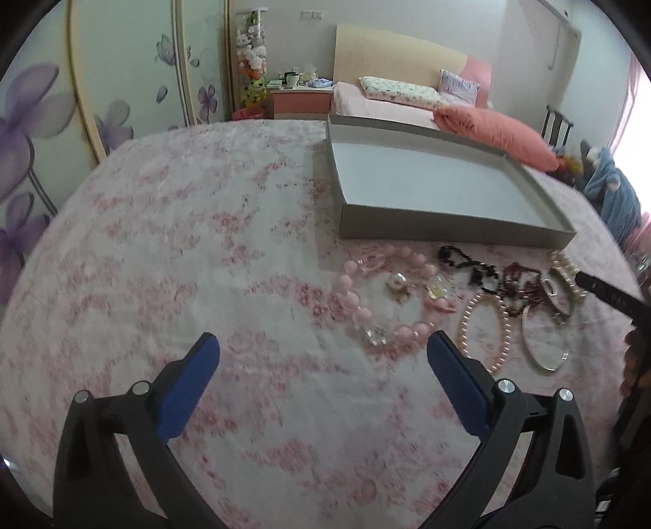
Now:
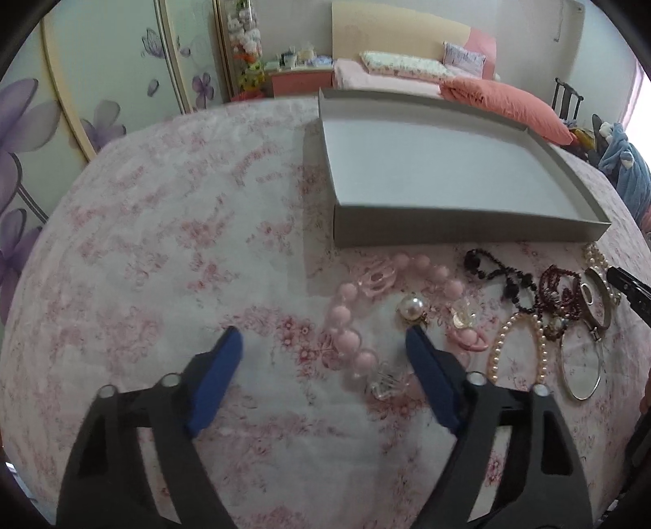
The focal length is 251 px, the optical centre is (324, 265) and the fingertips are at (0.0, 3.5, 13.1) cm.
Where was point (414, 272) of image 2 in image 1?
[398, 258]
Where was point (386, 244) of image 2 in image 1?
[378, 238]
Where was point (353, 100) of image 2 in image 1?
[357, 127]
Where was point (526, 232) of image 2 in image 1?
[494, 236]
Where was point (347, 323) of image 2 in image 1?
[349, 288]
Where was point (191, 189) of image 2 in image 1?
[219, 188]
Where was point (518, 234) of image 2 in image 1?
[487, 237]
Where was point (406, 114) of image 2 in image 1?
[399, 141]
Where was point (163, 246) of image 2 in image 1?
[196, 230]
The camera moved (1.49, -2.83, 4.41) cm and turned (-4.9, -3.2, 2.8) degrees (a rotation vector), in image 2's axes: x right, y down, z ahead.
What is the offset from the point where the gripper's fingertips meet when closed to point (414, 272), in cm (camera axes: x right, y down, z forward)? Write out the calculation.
Match in image 1: (398, 258)
Lens distortion: small
With the camera's turn undone = (398, 258) rotated by (4.9, 3.2, -2.8) degrees = (413, 232)
Disparity in y = 232 − 272 = -40 px
Pixels from centre = 232 − 265 = -33 px
Depth = (focal length × move down − pixels from centre × move ahead) ÷ disparity = (251 × (-2.83) − (-33) × 4.41) ÷ (-40) = (-710.33 − (-145.53)) ÷ (-40) = -564.8 ÷ (-40) = 14.1 cm
Right of the camera ≈ 5.3 cm
Down from the camera ≈ 0.4 cm
From the fingertips = (right, down, depth) − fingertips = (5.3, 0.4, 14.1) − (0.0, 3.5, 13.1) = (5.3, -3.1, 1.0) cm
Would the fingertips close on that exact spot? no
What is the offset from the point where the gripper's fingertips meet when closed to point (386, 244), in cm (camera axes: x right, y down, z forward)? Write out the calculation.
Match in image 1: (378, 238)
Lens distortion: small
With the camera's turn undone = (378, 238) rotated by (4.9, 3.2, -2.8) degrees = (392, 212)
Disparity in y = 212 − 244 = -32 px
Pixels from centre = 212 − 265 = -53 px
Depth = (focal length × move down − pixels from centre × move ahead) ÷ disparity = (251 × (-2.83) − (-53) × 4.41) ÷ (-32) = (-710.33 − (-233.73)) ÷ (-32) = -476.6 ÷ (-32) = 14.9 cm
Right of the camera = (x − centre x) × depth ÷ focal length = (386 − 324) × 14.9 ÷ 251 = 3.7 cm
Down from the camera = (y − centre y) × depth ÷ focal length = (244 − 265) × 14.9 ÷ 251 = -1.2 cm
From the fingertips = (right, down, depth) − fingertips = (3.7, -1.2, 14.9) − (0.0, 3.5, 13.1) = (3.7, -4.7, 1.8) cm
Would the fingertips close on that exact spot? no
